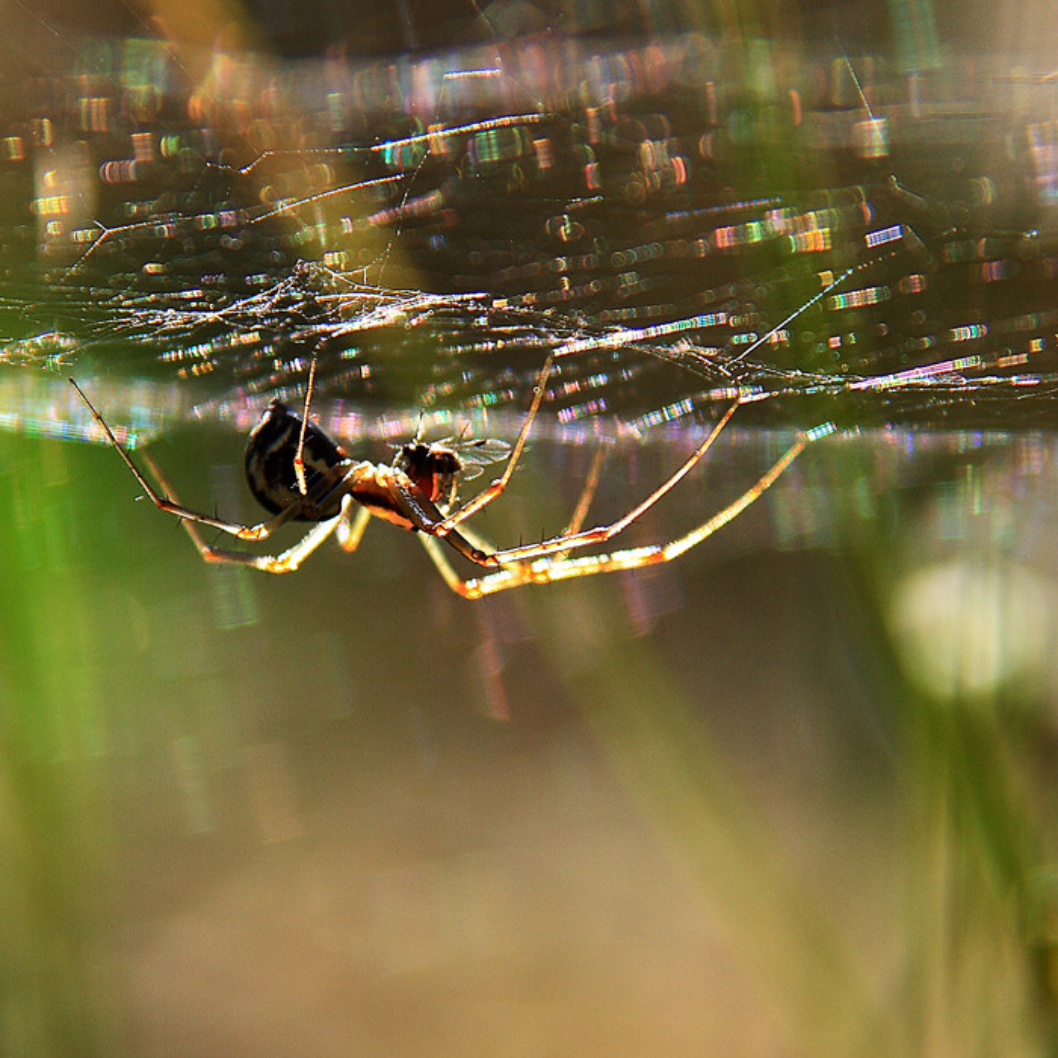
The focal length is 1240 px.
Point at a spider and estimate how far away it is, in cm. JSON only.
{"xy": [420, 498], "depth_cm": 3.3}
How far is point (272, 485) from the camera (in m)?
0.031
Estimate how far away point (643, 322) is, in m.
0.028
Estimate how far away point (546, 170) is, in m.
0.027
